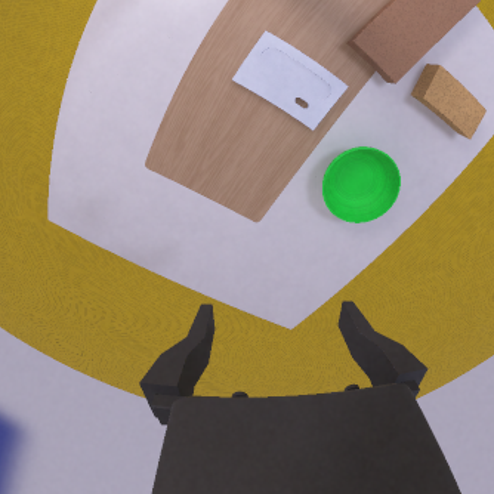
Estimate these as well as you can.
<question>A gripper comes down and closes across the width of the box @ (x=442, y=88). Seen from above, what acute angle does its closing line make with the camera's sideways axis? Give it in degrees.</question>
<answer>76 degrees.</answer>
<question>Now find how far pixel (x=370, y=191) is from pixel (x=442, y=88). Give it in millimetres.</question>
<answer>228 millimetres.</answer>
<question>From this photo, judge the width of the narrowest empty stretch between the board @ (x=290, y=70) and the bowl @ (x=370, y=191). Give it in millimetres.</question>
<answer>54 millimetres.</answer>
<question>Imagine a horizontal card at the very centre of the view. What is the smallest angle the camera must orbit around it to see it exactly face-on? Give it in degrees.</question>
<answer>38 degrees.</answer>
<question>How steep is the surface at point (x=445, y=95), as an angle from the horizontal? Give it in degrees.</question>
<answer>0 degrees.</answer>
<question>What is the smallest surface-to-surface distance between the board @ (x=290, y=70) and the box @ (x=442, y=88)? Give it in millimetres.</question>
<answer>111 millimetres.</answer>
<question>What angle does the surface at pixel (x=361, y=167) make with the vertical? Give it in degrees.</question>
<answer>88 degrees.</answer>
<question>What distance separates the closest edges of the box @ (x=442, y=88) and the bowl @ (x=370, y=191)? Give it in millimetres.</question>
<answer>111 millimetres.</answer>
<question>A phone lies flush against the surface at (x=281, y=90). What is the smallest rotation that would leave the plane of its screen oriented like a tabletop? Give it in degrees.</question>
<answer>0 degrees.</answer>
